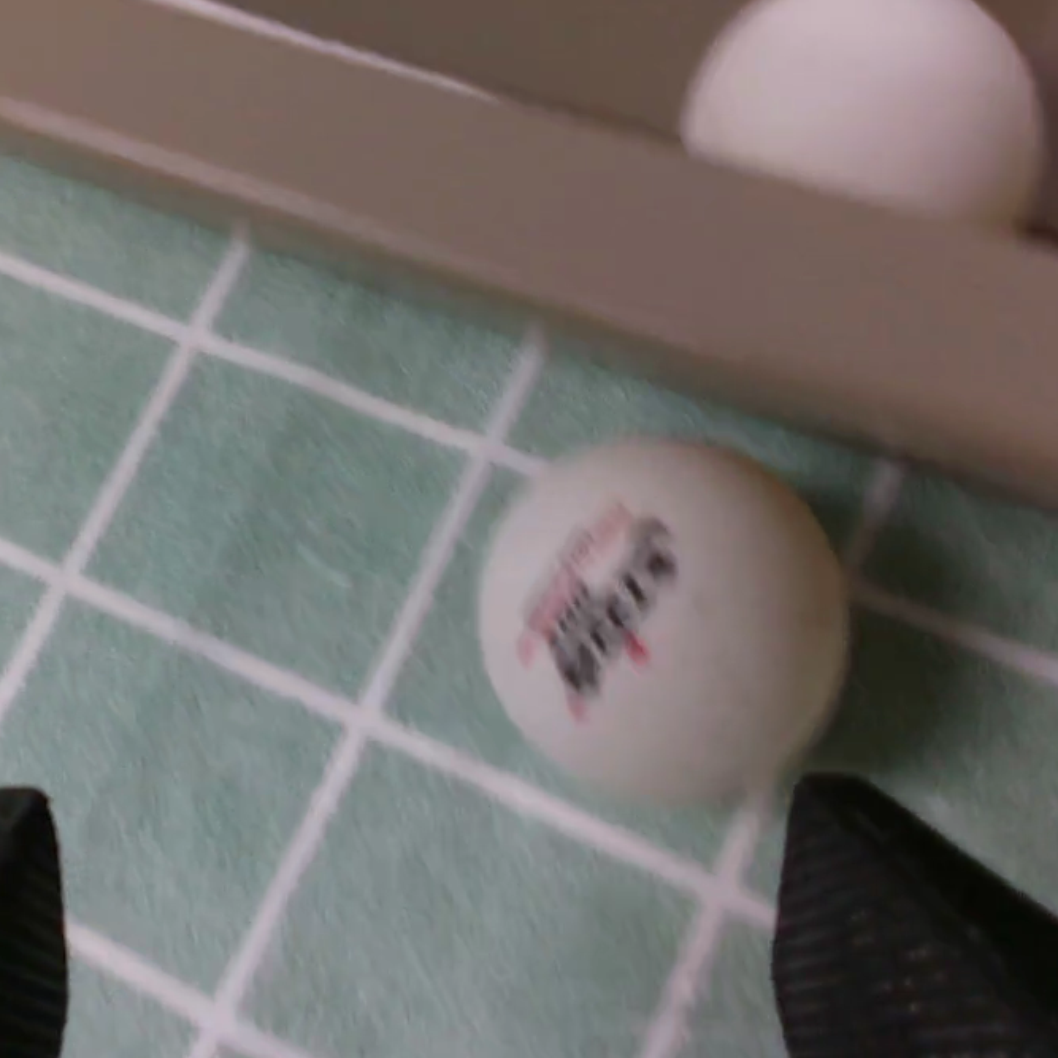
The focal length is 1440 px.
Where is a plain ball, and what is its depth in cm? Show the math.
Position in the image: (862, 88)
Edges: (715, 41), (1043, 123)
Apparent size = sqrt((1043 - 715)**2 + (123 - 41)**2) = 338 px
Physical size ~ 3.8 cm
Distance from the camera = focal length * physical size / apparent size = 1440 * 3.8 / 338 = 16.2 cm
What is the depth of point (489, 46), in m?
0.213
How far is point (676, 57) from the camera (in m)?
0.206
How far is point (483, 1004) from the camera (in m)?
0.170
